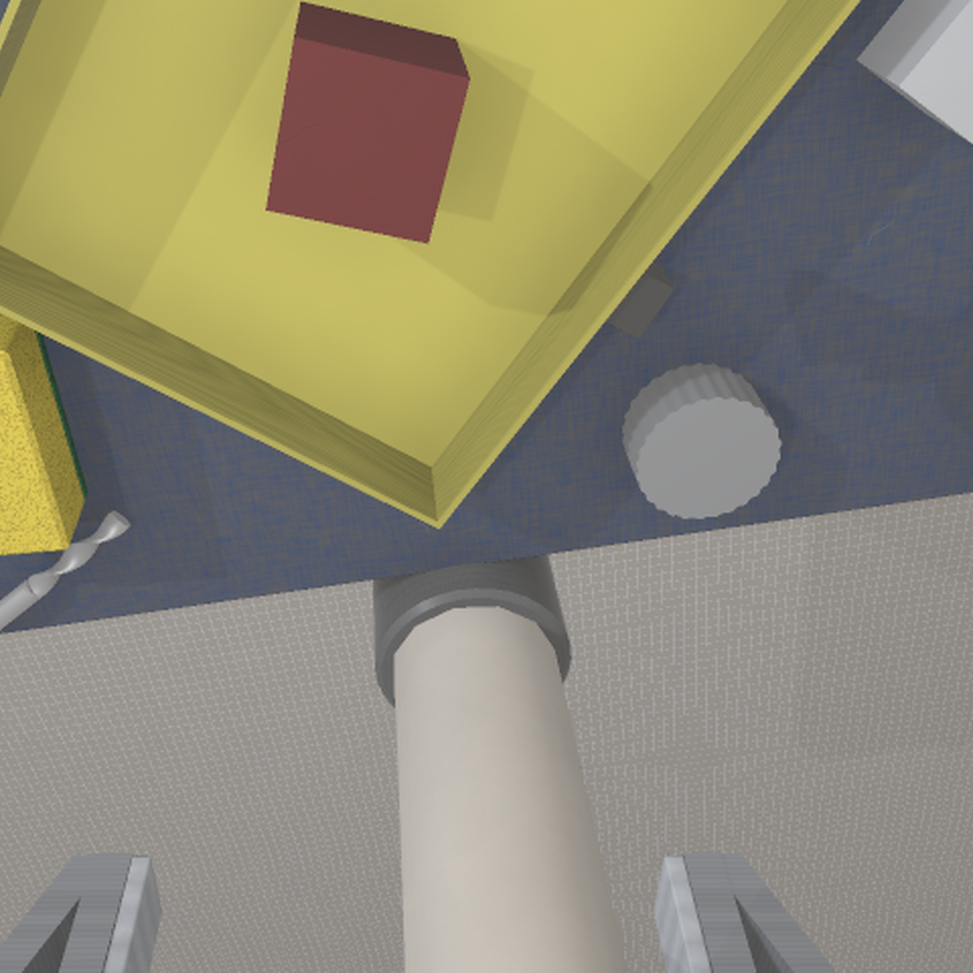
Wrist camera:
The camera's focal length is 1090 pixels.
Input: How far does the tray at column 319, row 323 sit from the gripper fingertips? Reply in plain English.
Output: Looks like 13.0 inches.
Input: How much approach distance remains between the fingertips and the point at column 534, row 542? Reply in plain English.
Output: Estimated 12.7 inches.
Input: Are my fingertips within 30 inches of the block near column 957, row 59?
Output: Yes
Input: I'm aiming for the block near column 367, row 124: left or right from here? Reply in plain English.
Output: Going by the photo, left.
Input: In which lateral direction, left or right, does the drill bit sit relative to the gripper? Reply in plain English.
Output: For the drill bit, it's left.
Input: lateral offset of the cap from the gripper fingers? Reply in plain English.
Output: That's 4.4 inches right.
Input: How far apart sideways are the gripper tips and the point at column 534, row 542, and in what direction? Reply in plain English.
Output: About 2.1 inches right, I think.
